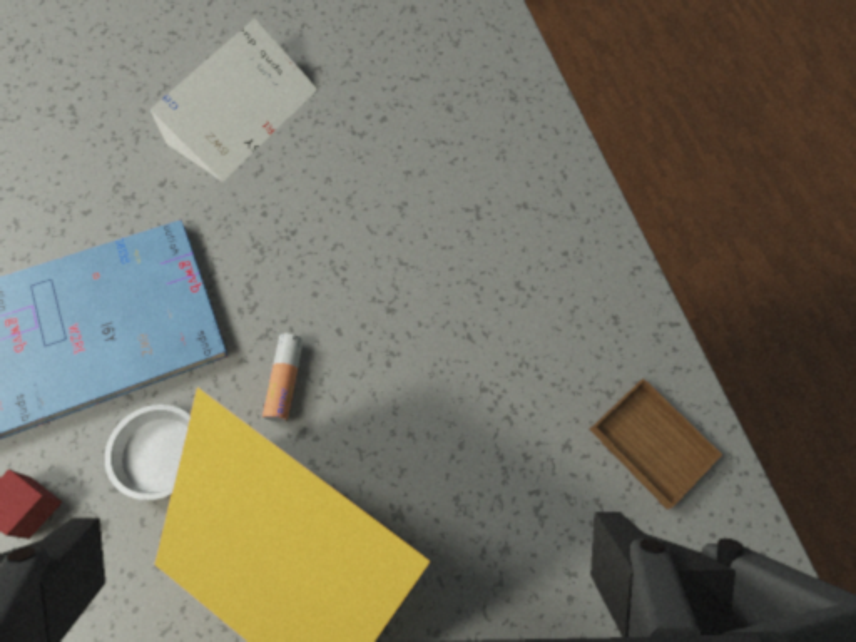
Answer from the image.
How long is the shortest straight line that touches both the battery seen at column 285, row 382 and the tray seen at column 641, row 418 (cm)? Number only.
23
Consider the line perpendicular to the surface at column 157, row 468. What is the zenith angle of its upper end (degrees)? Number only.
0
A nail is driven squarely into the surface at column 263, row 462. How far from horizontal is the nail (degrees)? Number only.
33
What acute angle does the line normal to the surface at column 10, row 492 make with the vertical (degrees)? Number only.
0
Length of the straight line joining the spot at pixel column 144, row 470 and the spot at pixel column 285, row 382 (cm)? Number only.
12
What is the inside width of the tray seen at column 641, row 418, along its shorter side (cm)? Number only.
6
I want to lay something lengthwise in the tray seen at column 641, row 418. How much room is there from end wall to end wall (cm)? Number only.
8
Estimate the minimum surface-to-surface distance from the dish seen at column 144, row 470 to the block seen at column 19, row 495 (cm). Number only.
4
